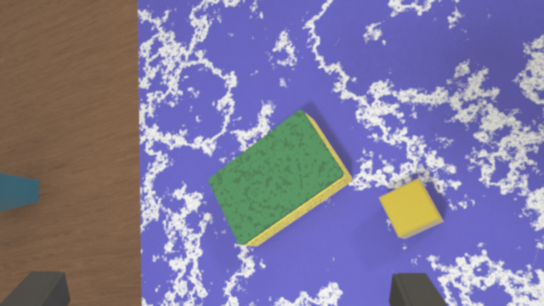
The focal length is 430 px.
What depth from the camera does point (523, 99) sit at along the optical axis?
320mm

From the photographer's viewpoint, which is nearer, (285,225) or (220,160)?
(285,225)

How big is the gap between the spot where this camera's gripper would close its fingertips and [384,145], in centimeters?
27.0

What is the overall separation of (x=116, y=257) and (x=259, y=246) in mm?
1016

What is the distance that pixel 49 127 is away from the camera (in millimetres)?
1536

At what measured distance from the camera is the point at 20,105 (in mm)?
1637

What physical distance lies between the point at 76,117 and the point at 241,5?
1213 millimetres

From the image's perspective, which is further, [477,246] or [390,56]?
[390,56]

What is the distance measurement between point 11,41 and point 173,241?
67.93 inches

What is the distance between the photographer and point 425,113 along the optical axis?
34.9 cm

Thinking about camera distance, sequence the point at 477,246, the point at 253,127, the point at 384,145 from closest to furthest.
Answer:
the point at 477,246 < the point at 384,145 < the point at 253,127

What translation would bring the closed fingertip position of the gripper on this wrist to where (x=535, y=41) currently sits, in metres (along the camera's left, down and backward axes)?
(-0.210, -0.118, -0.214)

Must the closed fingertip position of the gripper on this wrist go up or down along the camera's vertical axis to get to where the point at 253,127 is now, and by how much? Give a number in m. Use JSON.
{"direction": "up", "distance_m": 0.060}

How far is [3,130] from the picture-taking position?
1.648m

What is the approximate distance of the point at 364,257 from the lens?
1.130ft

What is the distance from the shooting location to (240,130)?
1.386 feet

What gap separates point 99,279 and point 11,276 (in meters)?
0.400

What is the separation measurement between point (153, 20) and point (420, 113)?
329mm

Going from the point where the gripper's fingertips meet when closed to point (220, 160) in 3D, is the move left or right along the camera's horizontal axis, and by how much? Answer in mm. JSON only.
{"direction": "left", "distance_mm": 41}

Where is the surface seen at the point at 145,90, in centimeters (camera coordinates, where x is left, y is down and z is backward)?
(14.3, -7.1, -49.0)

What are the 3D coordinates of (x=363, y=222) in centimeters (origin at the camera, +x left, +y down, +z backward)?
(-7.4, 5.6, -35.1)

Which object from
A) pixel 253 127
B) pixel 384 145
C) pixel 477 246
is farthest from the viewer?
pixel 253 127

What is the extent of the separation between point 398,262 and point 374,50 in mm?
181

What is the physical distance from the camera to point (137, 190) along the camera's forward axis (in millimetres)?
1293

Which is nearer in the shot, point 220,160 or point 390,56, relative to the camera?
point 390,56

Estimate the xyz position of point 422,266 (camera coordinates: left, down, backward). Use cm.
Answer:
(-11.4, 8.5, -32.5)

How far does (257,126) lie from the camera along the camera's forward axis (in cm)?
41.5
